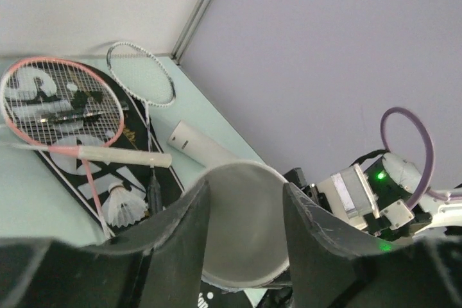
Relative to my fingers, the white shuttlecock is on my left.
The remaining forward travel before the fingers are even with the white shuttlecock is 16.2 cm.
